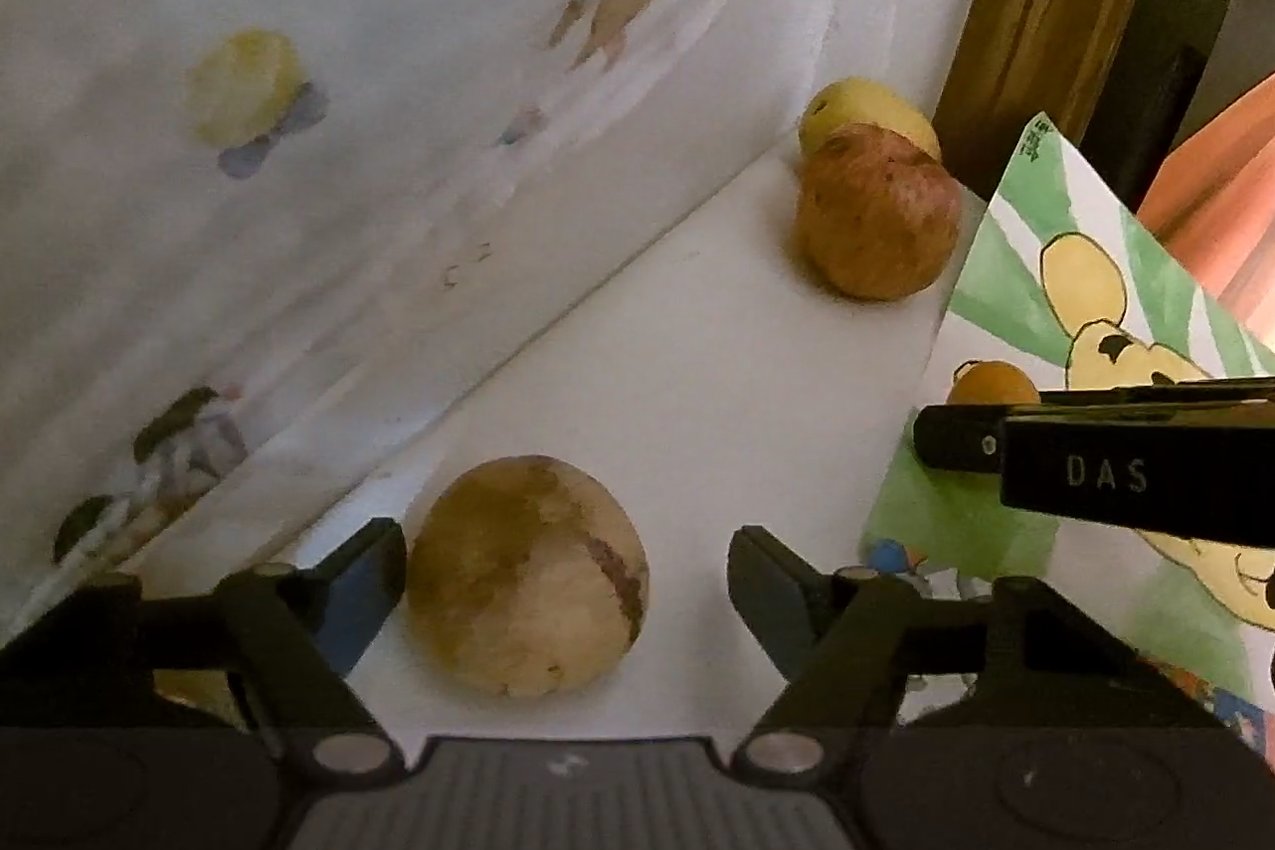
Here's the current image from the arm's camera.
Query: Which half of the photo should I crop off to keep the part of the white printed cloth at pixel [215, 69], left or right?
Result: Right
Query: Which way, left or right in the image, would the apple at pixel [876, 213] be shoved if the brown mottled round fruit at pixel [528, 576] were pushed straight into it?
Result: Right
Query: Would a right-to-left scan of this photo reach the brown mottled round fruit at pixel [528, 576] before the yellow fruit at pixel [861, 113]?
Result: No
Query: Sorting objects by depth in ascending order, with depth measured from the camera, which comes last, the yellow fruit at pixel [861, 113] or the brown mottled round fruit at pixel [528, 576]?
Result: The yellow fruit
Query: If a robot cleared objects in order of distance from the camera, farthest first, would the brown mottled round fruit at pixel [528, 576] be cleared before the orange fruit at pixel [996, 382]?
Result: No
